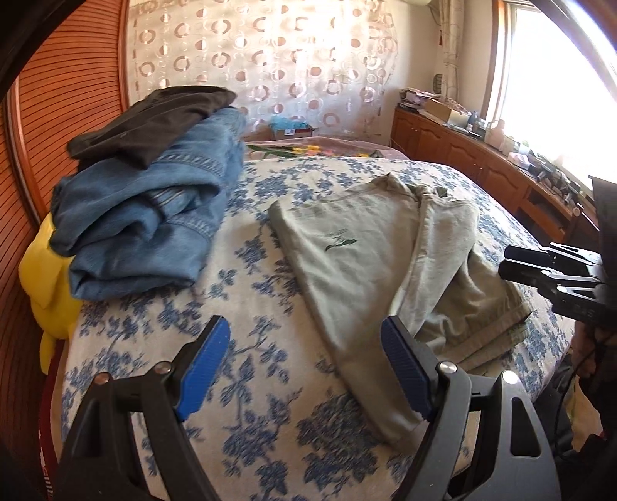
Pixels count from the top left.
Query: Calculate the distance from the floral bed at [239, 385] to the grey-green pants at [370, 270].
A) 8 cm B) 15 cm
Result: B
Query: Calculate the distance from the spot at pixel [483, 285] to the spot at pixel [212, 244].
A) 26 cm B) 55 cm C) 38 cm
Result: A
Query: Calculate the distance from the spot at pixel [450, 143] to the spot at pixel [462, 375].
A) 881 cm B) 84 cm C) 403 cm D) 185 cm
Result: D
